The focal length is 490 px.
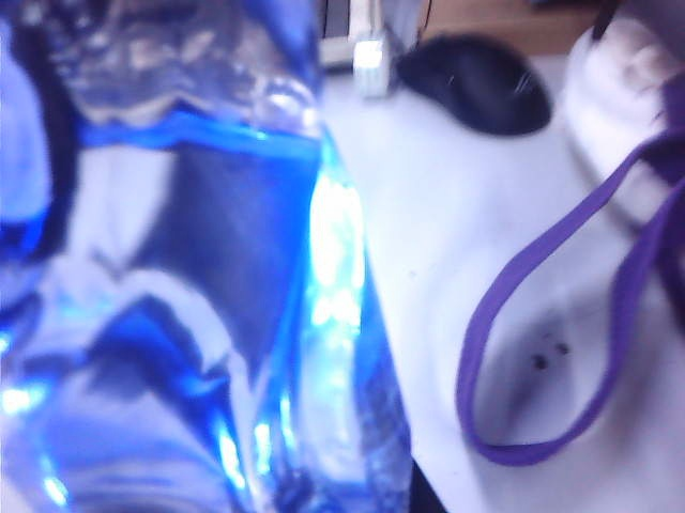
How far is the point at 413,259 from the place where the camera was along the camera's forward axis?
0.246 meters

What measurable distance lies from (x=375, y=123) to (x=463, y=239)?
0.447 feet

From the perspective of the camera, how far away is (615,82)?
243 millimetres

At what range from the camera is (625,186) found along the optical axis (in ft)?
0.705

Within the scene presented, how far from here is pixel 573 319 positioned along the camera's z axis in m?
0.207

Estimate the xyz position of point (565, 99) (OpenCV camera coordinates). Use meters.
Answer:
(0.123, -0.088, 0.276)

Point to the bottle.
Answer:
(183, 268)

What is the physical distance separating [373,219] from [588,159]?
0.114 metres

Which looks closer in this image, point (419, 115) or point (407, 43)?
point (419, 115)

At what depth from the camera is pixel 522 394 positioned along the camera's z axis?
0.609 feet

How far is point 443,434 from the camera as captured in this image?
0.179 meters

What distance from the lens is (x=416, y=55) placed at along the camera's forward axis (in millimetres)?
349

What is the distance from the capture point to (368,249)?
256 millimetres

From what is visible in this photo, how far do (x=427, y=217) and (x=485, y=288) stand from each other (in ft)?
0.194

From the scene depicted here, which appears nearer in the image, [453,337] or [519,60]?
[453,337]

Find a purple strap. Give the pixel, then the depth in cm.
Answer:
[632,280], 16.7 cm

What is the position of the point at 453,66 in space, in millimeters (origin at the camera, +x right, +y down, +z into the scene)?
(69, -124, 320)

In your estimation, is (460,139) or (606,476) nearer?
(606,476)
